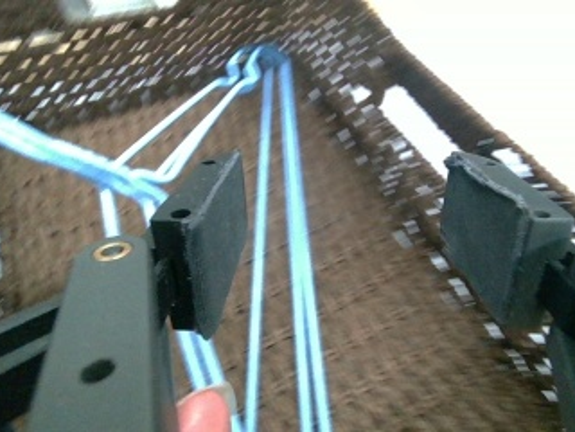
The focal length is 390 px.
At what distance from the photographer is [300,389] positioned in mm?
216

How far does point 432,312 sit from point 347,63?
0.181m

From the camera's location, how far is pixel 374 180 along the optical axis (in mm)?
291

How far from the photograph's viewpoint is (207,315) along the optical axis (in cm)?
8.7

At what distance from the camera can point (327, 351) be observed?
22.8 centimetres

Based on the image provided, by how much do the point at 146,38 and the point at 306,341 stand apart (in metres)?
0.252

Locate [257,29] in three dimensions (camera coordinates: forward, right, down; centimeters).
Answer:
(34.2, -2.5, -16.3)

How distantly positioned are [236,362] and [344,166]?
16.5cm

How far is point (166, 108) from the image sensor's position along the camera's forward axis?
1.070 feet

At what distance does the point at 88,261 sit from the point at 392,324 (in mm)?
202

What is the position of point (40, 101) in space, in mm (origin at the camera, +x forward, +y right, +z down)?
(299, -182, -84)

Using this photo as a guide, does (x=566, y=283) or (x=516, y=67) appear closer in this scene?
(x=566, y=283)

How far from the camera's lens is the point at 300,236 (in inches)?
10.60

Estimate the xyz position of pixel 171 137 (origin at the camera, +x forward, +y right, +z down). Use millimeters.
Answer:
(310, -90, -61)

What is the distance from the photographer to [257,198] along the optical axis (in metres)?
0.283

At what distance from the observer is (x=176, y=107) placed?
1.075 feet

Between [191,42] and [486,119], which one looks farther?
[191,42]

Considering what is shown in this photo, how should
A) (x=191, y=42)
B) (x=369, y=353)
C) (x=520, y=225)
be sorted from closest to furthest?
(x=520, y=225) → (x=369, y=353) → (x=191, y=42)

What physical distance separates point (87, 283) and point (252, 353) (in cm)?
17.0

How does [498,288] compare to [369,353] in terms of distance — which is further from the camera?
[369,353]

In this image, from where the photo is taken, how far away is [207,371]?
218mm

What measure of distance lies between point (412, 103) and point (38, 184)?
0.835ft

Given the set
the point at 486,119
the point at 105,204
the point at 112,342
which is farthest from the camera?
the point at 105,204
